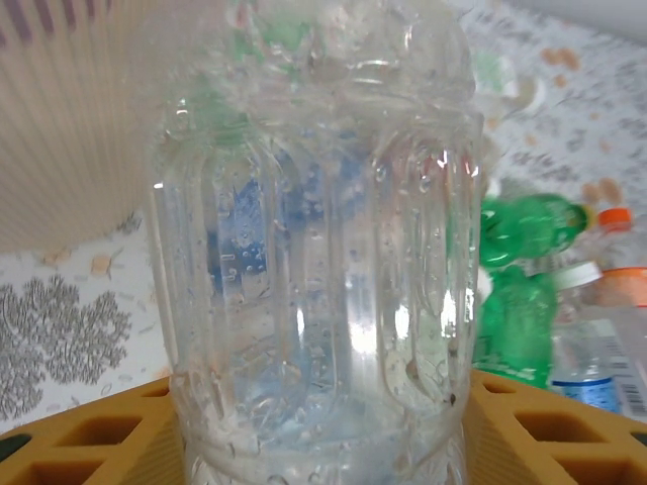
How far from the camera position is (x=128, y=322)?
266 mm

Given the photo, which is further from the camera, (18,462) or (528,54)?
(528,54)

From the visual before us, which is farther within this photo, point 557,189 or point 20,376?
point 557,189

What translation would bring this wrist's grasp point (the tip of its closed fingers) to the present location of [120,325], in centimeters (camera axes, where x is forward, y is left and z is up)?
(17.1, 13.4, -2.1)

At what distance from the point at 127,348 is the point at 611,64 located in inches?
29.14

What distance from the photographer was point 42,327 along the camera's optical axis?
0.815 ft

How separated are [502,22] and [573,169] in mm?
216

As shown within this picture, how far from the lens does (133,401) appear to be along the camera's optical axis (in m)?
0.076

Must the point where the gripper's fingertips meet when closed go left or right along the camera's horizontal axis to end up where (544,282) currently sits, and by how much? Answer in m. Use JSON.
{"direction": "right", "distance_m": 0.192}

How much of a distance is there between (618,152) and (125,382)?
638 millimetres

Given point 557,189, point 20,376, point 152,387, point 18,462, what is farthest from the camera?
point 557,189

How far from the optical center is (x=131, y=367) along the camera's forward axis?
0.852 feet

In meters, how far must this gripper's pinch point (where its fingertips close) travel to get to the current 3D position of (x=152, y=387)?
0.039

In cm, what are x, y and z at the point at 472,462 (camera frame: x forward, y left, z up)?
(7.8, -3.0, -4.4)

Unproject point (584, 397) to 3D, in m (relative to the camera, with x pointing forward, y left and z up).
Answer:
(0.326, -0.220, -0.128)

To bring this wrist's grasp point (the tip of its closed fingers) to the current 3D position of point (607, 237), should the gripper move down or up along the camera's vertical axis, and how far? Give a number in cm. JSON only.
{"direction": "up", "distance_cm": 4.1}

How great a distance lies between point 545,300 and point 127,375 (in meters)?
0.327

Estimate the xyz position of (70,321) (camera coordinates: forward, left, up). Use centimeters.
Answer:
(25.4, 16.1, -5.1)

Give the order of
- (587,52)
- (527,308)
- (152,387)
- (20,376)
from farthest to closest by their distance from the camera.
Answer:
(587,52)
(527,308)
(20,376)
(152,387)

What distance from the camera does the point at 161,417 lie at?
7.0 cm

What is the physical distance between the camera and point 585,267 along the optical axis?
373 millimetres

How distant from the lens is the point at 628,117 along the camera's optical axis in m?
0.569

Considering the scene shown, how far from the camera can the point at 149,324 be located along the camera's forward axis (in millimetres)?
270

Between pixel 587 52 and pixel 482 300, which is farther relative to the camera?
pixel 587 52

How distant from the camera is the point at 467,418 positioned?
0.262ft

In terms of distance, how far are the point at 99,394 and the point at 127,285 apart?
0.071 m

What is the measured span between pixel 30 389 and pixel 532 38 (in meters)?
0.663
